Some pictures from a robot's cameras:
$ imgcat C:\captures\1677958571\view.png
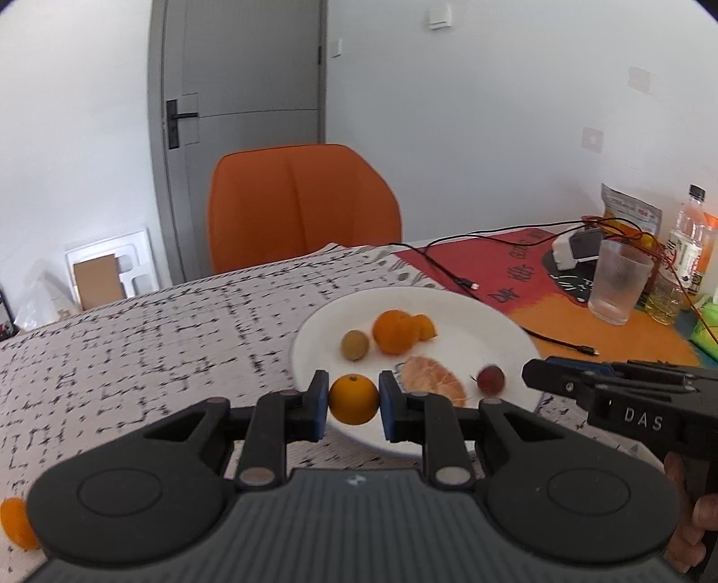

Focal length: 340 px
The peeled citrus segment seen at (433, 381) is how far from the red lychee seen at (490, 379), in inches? 1.8 inches
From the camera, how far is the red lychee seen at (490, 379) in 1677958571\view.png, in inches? 9.6 inches
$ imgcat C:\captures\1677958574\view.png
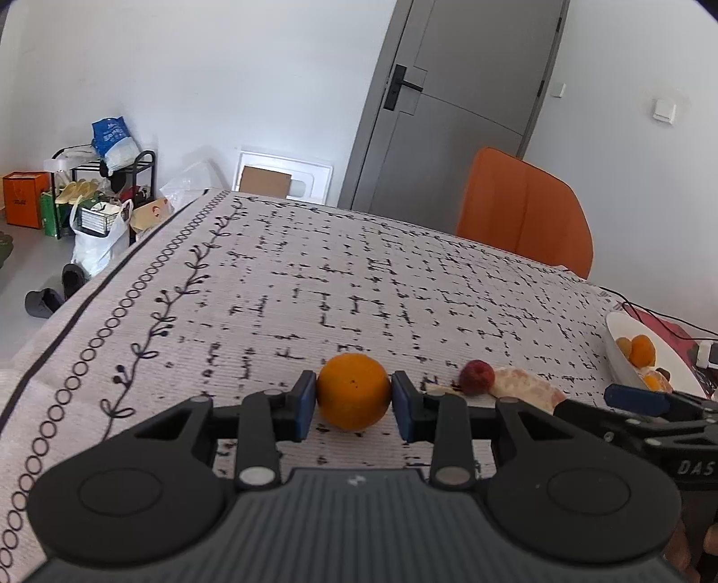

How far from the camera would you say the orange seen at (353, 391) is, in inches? 5.2 inches
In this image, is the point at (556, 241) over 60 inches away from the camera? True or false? false
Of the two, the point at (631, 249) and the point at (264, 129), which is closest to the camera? the point at (631, 249)
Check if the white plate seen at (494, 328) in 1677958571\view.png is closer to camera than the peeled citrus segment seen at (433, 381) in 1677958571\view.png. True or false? false
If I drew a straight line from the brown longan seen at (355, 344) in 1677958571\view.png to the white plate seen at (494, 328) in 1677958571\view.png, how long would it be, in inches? 5.3 inches
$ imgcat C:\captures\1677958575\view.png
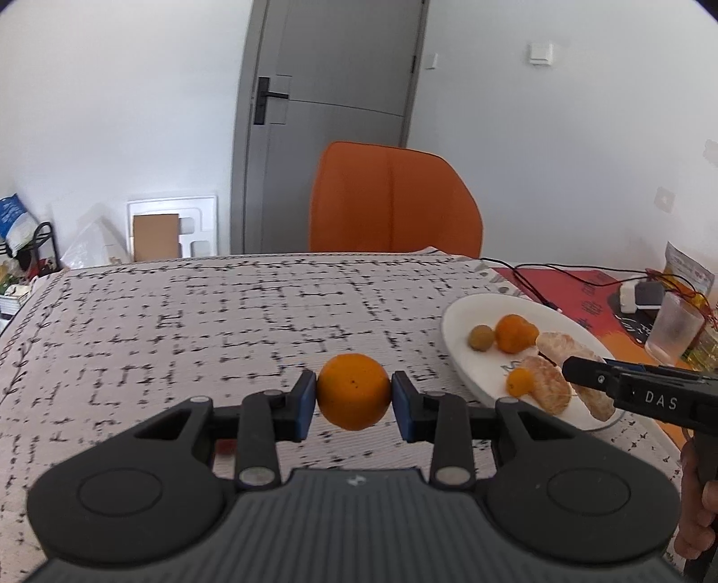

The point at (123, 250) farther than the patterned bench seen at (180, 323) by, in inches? 39.4 inches
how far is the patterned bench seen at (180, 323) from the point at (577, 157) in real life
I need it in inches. 41.2 inches
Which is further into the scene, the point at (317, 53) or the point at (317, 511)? the point at (317, 53)
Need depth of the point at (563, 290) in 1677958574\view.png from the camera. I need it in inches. 17.2 inches
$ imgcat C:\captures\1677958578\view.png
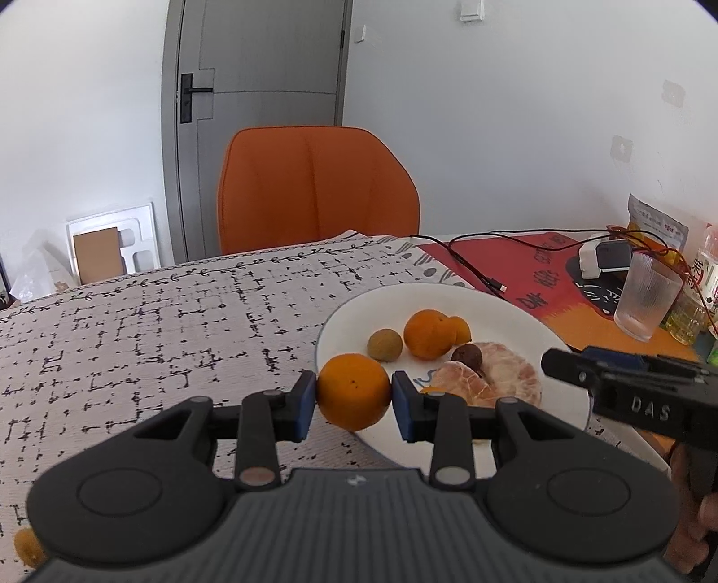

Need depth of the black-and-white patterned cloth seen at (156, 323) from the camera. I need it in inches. 11.0 inches
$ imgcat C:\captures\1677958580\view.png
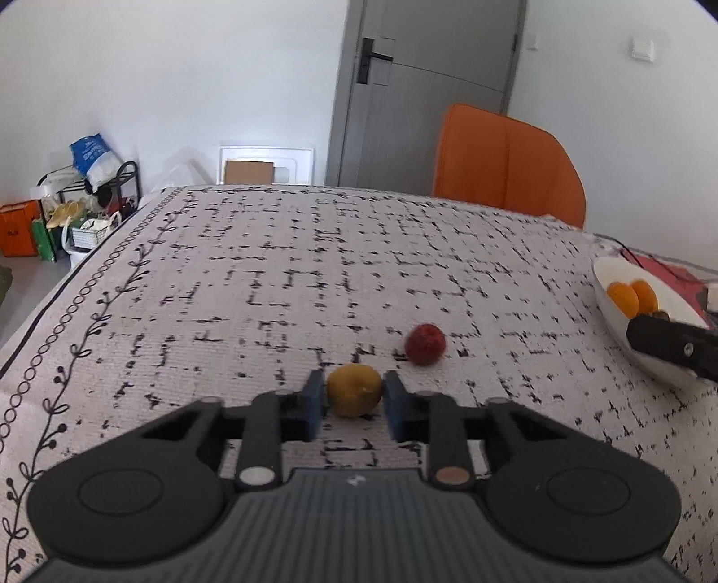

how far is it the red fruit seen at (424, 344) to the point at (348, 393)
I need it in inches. 2.7 inches
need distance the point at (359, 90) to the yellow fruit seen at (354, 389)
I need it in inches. 62.3 inches
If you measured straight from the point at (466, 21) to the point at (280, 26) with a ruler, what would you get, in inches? 35.0 inches
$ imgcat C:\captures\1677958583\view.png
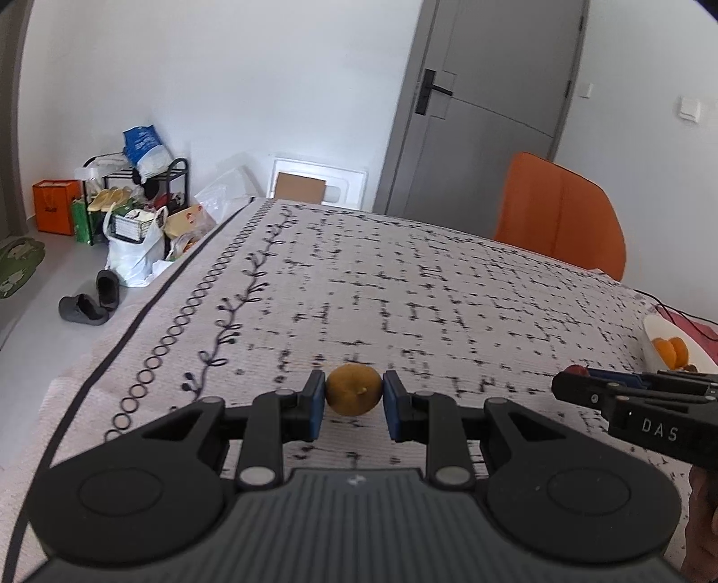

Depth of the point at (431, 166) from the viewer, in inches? 60.9 inches
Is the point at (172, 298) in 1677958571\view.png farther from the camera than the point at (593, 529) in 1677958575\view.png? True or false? true
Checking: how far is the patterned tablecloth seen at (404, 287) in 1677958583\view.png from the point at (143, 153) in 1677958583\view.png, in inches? 63.9 inches
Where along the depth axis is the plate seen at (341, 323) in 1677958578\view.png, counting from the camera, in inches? 10.0 inches
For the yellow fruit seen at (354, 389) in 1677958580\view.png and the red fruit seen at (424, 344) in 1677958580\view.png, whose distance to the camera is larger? the red fruit
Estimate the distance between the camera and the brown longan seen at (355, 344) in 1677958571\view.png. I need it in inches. 11.4 inches
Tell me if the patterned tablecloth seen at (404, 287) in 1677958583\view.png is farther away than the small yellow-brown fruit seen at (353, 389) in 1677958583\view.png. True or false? true
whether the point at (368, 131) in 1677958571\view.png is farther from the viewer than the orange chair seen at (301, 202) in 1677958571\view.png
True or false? true
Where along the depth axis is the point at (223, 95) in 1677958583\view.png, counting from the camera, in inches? 52.8 inches
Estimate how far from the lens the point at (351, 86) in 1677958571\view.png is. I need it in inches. 51.6 inches
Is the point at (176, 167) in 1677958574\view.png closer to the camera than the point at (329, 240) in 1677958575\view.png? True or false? false
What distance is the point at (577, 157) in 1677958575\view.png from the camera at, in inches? 30.2 inches
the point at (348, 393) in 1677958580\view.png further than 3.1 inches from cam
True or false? true
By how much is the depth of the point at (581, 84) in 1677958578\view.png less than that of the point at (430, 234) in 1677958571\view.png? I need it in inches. 24.7 inches
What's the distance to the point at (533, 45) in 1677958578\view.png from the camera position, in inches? 23.7 inches
